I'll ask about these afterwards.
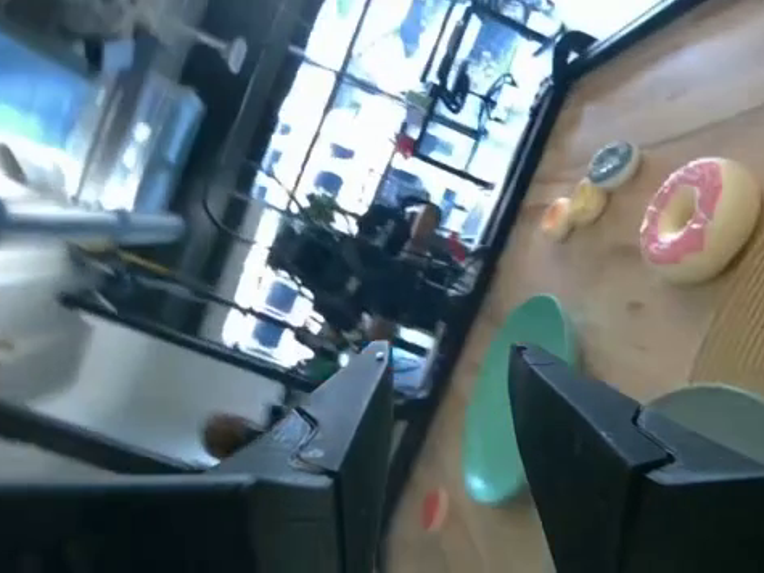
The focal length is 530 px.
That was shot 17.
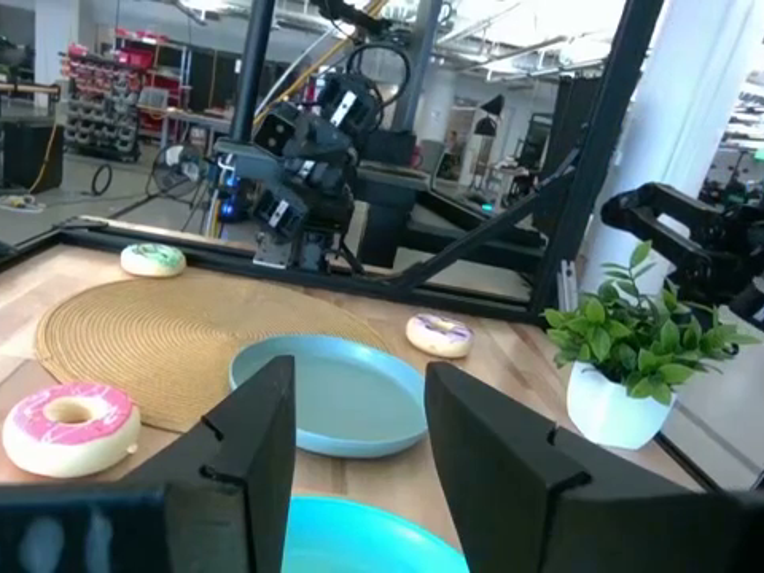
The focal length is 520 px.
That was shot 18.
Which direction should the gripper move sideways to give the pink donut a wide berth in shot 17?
left
